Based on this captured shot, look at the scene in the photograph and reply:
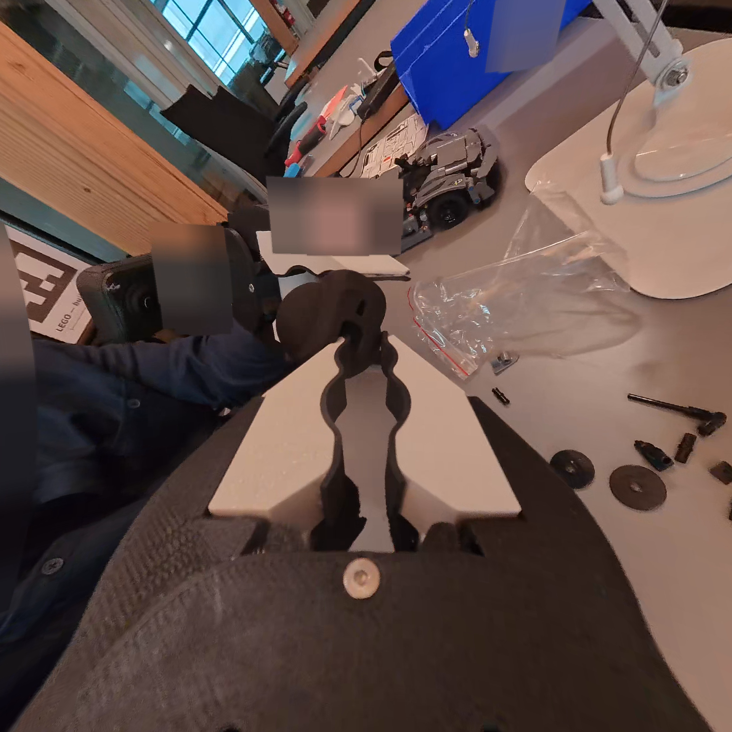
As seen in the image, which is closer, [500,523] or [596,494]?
[500,523]

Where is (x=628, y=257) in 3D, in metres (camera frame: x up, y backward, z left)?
(0.080, -0.226, -0.192)

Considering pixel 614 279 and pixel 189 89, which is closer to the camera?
pixel 614 279

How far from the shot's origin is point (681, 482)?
0.164 meters

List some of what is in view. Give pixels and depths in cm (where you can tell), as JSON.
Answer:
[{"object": "clear plastic bag", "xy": [495, 301]}, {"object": "white stand", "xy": [653, 198], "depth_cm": 23.5}, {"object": "built grey car", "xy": [447, 178], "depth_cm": 34.3}, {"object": "axle", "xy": [673, 408], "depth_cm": 17.6}, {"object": "tyre", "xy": [328, 313], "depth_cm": 12.9}, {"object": "blue bin", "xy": [455, 59], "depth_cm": 41.8}]

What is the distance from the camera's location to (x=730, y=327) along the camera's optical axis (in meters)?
0.179

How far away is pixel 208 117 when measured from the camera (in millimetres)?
1284

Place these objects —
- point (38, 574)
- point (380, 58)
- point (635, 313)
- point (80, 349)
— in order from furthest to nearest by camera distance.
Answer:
1. point (380, 58)
2. point (80, 349)
3. point (38, 574)
4. point (635, 313)

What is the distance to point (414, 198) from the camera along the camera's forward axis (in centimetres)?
37.3

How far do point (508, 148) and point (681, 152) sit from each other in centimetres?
19.2

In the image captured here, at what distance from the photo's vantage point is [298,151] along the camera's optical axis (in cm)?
87.0

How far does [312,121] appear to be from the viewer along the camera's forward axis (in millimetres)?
1059

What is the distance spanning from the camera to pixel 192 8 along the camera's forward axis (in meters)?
4.490

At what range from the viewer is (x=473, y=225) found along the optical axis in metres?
0.354

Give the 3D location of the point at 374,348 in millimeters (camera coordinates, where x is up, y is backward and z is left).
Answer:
(8, -142, -4)

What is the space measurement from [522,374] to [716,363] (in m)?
0.102

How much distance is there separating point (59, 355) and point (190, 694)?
490mm

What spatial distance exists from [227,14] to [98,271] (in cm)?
716.1
